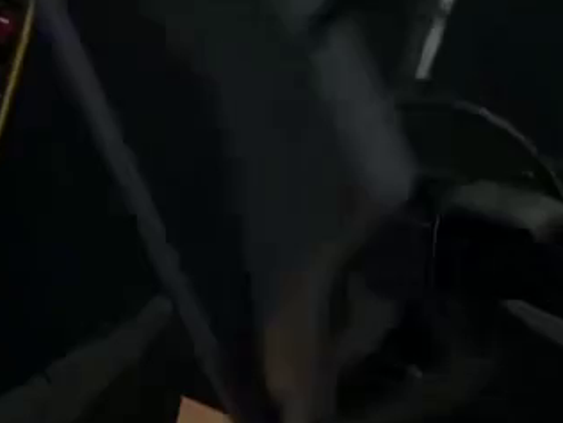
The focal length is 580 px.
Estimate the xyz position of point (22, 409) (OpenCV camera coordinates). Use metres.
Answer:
(-0.029, 0.022, 0.064)

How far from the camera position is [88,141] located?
118.4 centimetres

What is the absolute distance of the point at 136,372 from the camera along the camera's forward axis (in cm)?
7.4

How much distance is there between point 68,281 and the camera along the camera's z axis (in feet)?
4.057

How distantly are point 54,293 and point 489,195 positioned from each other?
1180mm

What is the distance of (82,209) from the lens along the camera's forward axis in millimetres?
1205

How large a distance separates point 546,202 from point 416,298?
69 millimetres

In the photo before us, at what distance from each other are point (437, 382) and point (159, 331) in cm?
14.7

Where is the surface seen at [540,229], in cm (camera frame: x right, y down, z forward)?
(10.3, 0.7, 22.9)

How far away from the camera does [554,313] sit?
22.8cm

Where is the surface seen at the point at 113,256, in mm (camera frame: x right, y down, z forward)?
(-349, 92, 1193)

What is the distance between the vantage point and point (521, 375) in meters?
0.089

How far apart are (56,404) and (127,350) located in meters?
0.016

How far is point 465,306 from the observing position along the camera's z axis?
24.2 cm

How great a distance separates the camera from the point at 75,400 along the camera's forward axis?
67 mm

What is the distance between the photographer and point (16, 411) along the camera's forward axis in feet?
0.207
